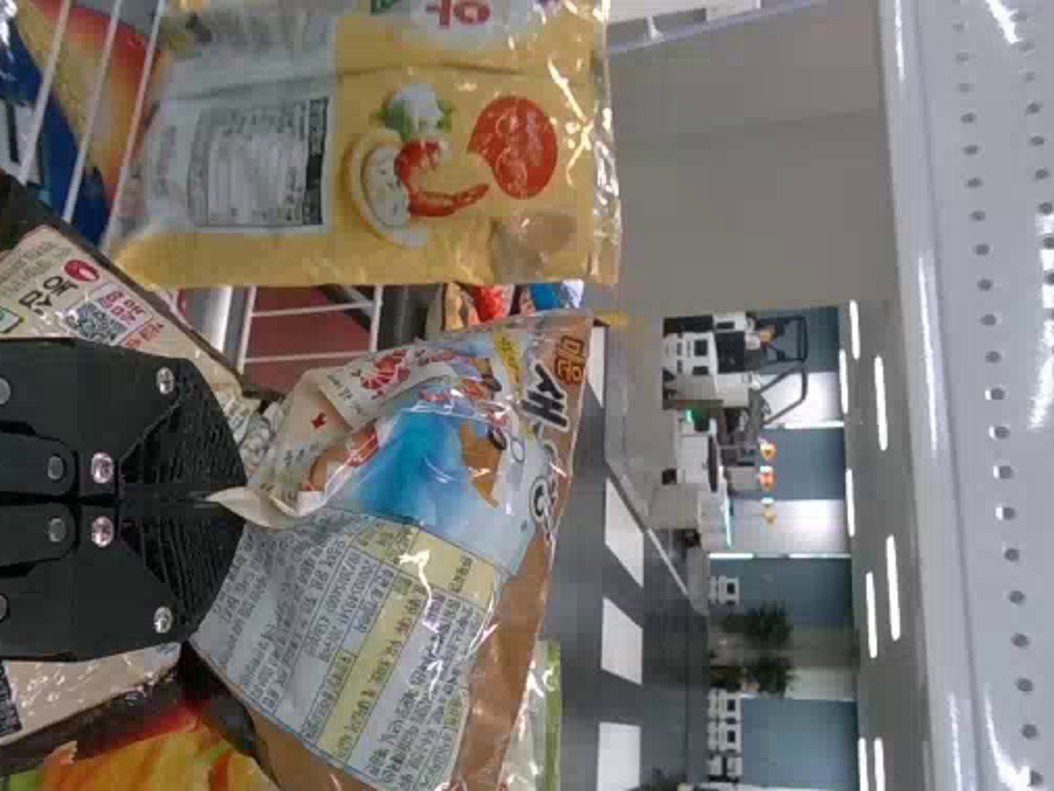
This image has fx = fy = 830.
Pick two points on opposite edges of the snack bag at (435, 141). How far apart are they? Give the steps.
Actual size: about 21.0 cm
Edge pixels: (141, 144), (608, 140)
Size in the image = sqrt((608 - 141)^2 + (144 - 140)^2) = 467 px
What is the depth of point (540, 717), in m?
0.323
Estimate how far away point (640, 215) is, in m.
2.059
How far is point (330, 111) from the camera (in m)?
0.345
